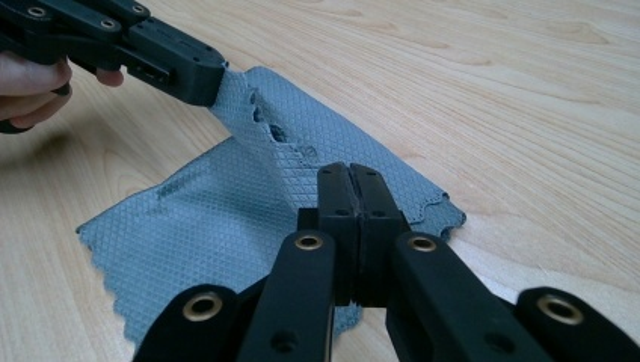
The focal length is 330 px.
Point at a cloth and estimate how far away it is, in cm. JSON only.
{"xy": [196, 231], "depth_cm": 16.4}
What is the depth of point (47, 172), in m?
0.211
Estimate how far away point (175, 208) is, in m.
0.174
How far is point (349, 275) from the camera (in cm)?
7.7
